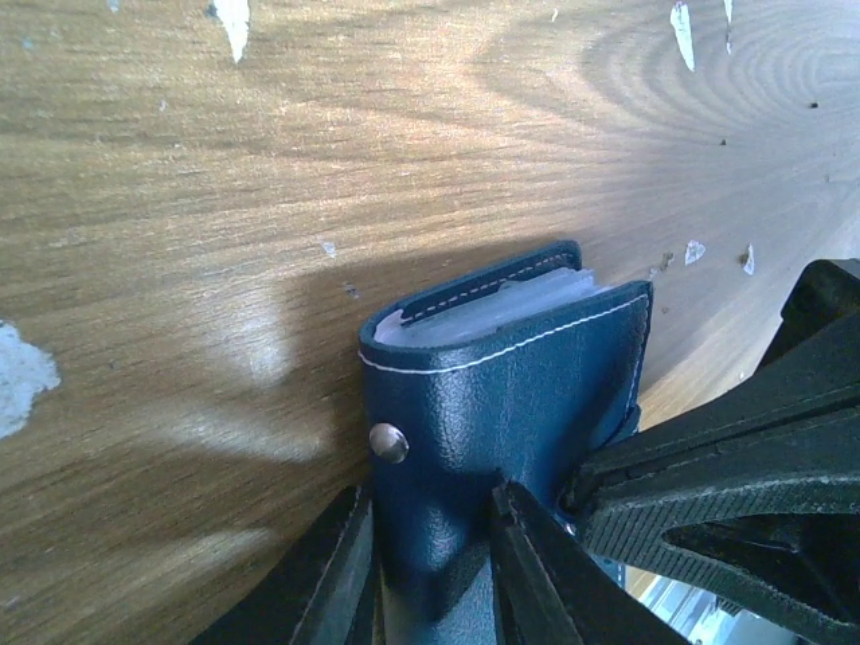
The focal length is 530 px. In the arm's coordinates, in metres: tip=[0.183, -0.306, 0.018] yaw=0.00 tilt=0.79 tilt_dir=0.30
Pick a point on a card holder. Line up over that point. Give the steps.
Card holder: at (512, 399)
Where the gripper would land: (432, 517)
Offset right in the image ≈ 0.009 m
Offset up in the image ≈ 0.023 m
Image right, in the arm's axes = (cos(yaw), sin(yaw)) = (cos(0.00), sin(0.00)) = (1.000, 0.000)
Image up, in the arm's axes = (-sin(yaw), cos(yaw)) = (0.000, 1.000)
Move = offset right · image right + offset up · image up = 0.009 · (1.000, 0.000) + 0.023 · (0.000, 1.000) = (0.009, 0.023) m
Target = tip + move = (0.183, -0.306) + (0.009, 0.023) = (0.192, -0.283) m
Distance to move = √(0.009² + 0.023²) = 0.025 m
Already lined up (within 0.02 m)? 0.025 ≥ 0.02, so no
